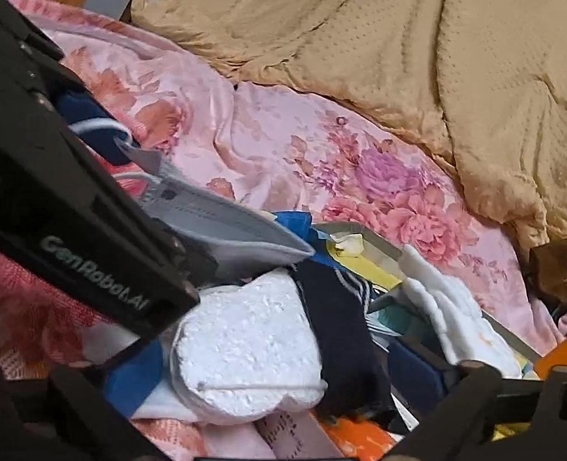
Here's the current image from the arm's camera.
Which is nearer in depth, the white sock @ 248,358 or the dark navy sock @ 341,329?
The white sock
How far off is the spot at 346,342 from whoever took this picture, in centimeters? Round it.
Around 19cm
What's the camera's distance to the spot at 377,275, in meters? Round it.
Around 0.49m
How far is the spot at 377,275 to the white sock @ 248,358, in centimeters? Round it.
Around 35cm
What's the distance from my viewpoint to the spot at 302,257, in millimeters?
Around 212mm
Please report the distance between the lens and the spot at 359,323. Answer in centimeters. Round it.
Around 19cm
